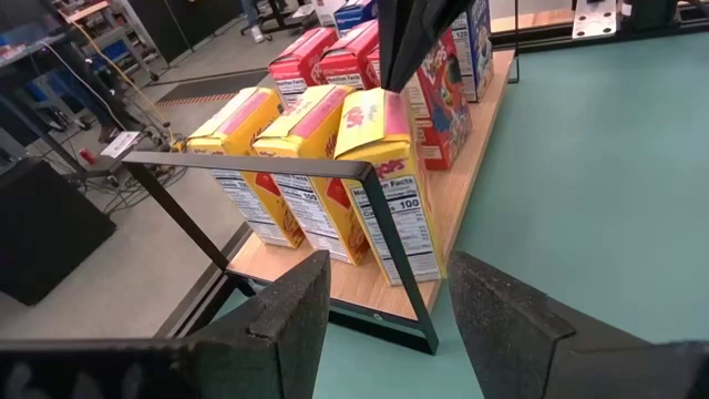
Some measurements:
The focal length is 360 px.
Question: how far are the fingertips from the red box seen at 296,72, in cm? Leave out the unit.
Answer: 27.3

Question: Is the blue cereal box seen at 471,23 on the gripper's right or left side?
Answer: right

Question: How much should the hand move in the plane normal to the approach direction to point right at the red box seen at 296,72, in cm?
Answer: 6.8 left, 5.6 up

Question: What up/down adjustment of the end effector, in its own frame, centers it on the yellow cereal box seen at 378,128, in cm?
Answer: 2.7 up

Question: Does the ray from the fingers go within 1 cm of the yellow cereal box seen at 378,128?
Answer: no

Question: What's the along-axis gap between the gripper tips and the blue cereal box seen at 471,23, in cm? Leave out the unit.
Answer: 29.2

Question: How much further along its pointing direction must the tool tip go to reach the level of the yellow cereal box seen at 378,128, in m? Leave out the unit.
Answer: 0.100

